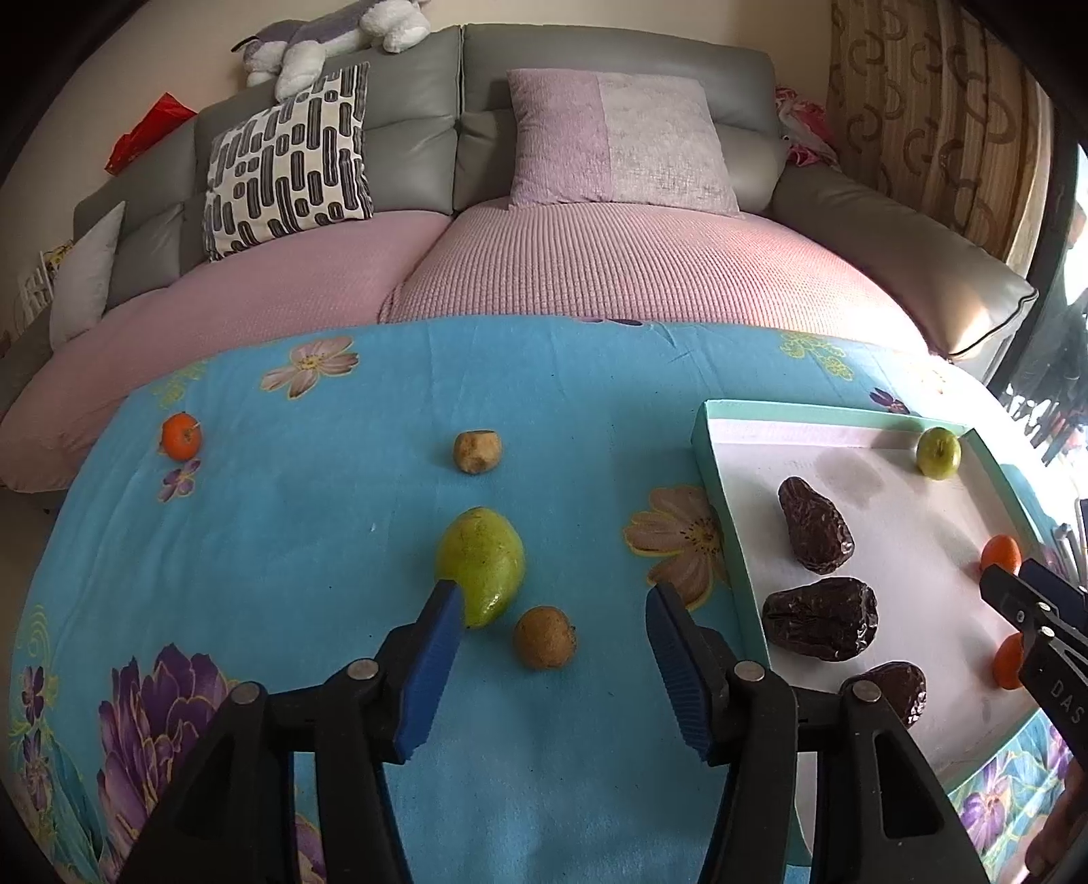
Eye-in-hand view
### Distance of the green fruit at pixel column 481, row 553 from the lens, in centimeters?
Somewhere near 16.1 cm.

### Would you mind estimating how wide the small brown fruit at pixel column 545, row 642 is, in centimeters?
2.3 cm, roughly.

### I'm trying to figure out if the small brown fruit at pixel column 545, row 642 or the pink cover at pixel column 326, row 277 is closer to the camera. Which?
the small brown fruit

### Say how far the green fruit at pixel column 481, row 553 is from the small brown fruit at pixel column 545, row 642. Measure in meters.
My estimate is 0.043 m.

